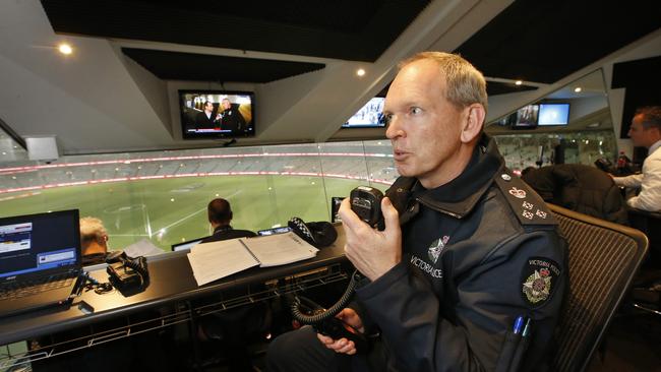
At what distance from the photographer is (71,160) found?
13.1ft

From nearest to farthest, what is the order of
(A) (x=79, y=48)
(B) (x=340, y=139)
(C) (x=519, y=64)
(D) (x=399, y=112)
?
(D) (x=399, y=112), (A) (x=79, y=48), (C) (x=519, y=64), (B) (x=340, y=139)

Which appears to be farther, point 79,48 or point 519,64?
point 519,64

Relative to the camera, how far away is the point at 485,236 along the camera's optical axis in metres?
0.77

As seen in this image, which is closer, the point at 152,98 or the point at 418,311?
the point at 418,311

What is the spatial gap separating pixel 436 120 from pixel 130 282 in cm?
123

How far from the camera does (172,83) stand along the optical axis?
448 centimetres

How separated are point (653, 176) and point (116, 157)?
19.8 feet

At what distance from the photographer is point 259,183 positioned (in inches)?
190

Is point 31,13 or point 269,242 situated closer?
point 269,242

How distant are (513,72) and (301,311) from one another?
216 inches

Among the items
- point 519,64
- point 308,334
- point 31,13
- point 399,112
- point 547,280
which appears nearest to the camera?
point 547,280

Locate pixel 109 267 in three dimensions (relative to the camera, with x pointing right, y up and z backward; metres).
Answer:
(-0.86, -0.32, -1.15)

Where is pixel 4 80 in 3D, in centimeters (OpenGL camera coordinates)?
(-311, 100, -282)

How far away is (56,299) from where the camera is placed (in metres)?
1.00

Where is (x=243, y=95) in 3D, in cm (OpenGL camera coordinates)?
(-138, 145, -469)

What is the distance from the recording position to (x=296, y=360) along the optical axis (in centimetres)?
120

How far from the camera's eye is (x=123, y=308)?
97cm

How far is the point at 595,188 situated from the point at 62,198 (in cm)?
589

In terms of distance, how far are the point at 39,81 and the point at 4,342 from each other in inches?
127

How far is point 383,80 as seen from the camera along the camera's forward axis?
435cm

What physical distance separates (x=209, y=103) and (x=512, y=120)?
6392mm

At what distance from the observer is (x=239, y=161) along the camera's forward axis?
193 inches
